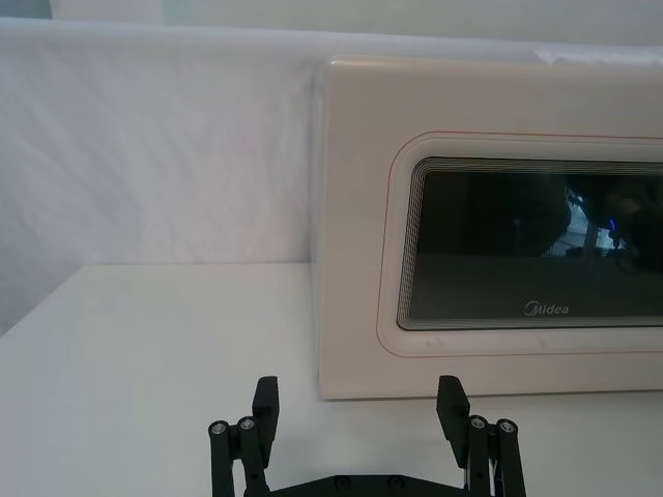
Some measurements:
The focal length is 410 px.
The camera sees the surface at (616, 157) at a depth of 25.2 cm.
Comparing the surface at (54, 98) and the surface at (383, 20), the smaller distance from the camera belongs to the surface at (54, 98).
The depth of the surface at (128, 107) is 48.2 cm.
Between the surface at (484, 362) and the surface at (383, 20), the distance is 48.5 cm.
